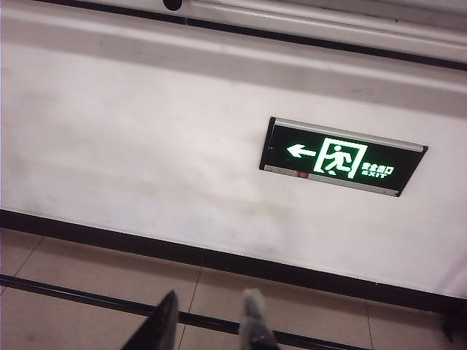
[request] After spinning the image half a turn, is the dark baseboard at (106, 238) on the right-hand side?
[reply] Yes
[request] Which way should the dark baseboard at (106, 238) slide to reach the nearer side edge of the photo, right or left?
[reply] Left
